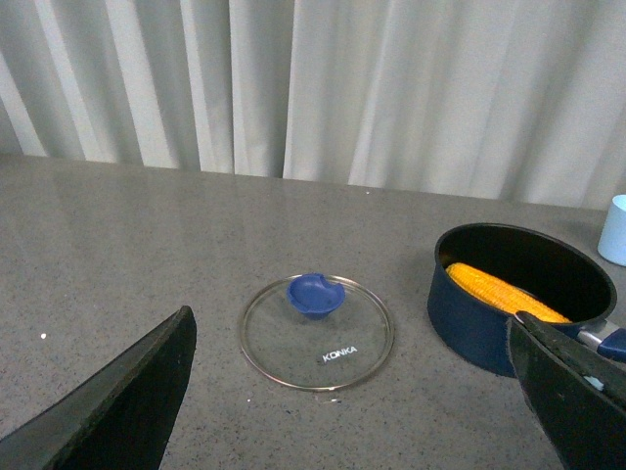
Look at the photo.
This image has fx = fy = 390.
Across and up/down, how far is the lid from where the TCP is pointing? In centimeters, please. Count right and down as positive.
-0.2, 22.9
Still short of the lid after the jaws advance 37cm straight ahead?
No.
